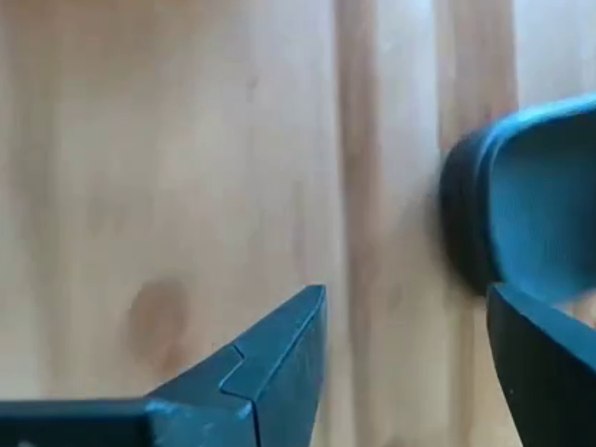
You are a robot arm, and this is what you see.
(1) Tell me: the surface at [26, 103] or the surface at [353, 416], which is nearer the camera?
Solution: The surface at [26, 103]
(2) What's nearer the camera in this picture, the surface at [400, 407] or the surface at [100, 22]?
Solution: The surface at [100, 22]
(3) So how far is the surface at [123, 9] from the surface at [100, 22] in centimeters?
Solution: 0.8 centimeters
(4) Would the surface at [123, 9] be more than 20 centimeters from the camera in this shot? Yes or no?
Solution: No
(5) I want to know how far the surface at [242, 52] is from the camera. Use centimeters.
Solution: 15.8 centimeters
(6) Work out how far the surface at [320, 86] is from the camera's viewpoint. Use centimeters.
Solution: 16.7 centimeters
